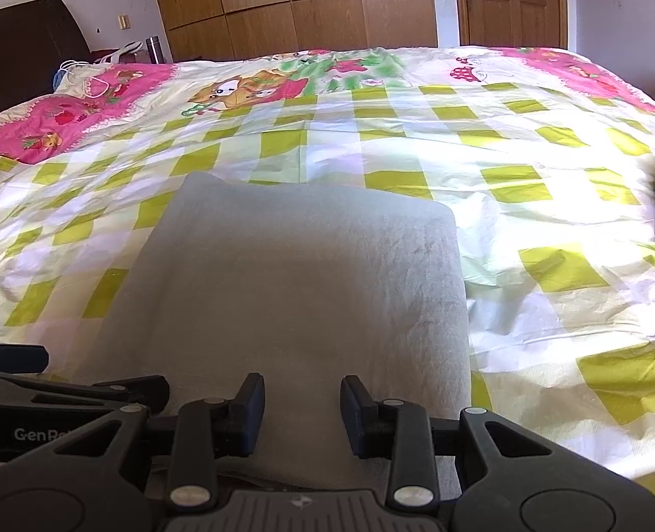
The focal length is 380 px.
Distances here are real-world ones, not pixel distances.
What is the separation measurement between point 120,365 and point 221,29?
2468 mm

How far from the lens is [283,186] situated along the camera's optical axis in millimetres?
276

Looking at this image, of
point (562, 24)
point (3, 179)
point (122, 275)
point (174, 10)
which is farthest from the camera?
point (562, 24)

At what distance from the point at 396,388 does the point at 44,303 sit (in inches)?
11.57

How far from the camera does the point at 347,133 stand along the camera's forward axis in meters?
0.397

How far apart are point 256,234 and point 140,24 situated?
231.9 cm

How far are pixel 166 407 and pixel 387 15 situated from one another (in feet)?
7.881

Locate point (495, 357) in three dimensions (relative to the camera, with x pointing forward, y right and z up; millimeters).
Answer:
(179, 87, -45)

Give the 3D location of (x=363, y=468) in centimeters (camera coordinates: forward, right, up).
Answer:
(12.4, 1.4, -7.3)

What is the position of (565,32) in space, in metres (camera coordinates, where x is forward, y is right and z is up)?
(2.151, 1.918, 1.888)

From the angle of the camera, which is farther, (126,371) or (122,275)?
(122,275)

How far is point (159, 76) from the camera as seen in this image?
1.094m

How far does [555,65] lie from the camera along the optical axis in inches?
31.34

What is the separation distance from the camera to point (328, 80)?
0.678 meters

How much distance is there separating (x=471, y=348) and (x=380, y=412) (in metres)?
0.105

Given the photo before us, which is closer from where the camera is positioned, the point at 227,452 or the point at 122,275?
the point at 227,452

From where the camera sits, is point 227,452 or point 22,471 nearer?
point 22,471

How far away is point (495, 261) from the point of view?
248 millimetres

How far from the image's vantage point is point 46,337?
0.754 feet

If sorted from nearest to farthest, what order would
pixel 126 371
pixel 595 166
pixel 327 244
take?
1. pixel 126 371
2. pixel 327 244
3. pixel 595 166

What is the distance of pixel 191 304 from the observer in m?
0.205

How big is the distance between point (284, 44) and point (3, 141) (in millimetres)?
1851

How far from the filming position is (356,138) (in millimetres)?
389
